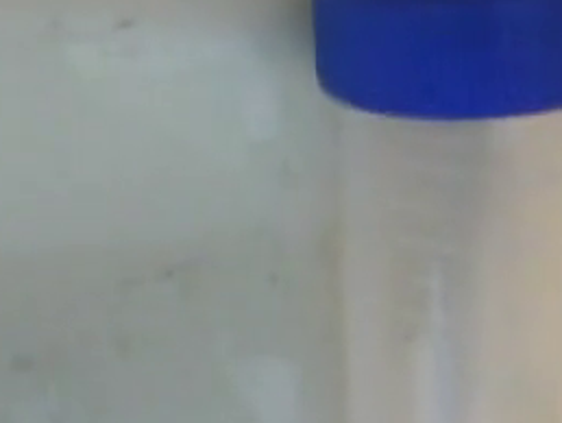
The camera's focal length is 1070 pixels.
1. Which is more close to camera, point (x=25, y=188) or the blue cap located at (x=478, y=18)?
The blue cap located at (x=478, y=18).
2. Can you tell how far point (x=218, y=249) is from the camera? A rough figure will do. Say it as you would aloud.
Thirteen centimetres.
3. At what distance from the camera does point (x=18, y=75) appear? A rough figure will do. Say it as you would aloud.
Twelve centimetres.
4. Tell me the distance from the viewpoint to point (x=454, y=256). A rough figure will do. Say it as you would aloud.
Thirteen centimetres.
